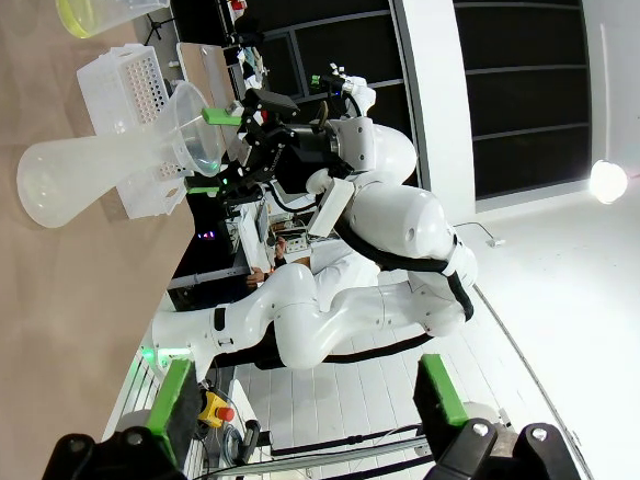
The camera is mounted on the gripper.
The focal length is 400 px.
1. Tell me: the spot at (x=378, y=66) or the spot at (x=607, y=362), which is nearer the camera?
The spot at (x=607, y=362)
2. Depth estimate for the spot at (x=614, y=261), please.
3.6m
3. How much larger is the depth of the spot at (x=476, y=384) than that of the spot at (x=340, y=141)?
2.4m
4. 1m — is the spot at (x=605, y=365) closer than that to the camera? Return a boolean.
False
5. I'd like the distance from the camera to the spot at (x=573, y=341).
2.9m
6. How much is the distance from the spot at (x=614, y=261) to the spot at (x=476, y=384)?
2.4m
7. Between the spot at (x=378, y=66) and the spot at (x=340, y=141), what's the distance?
4.7m
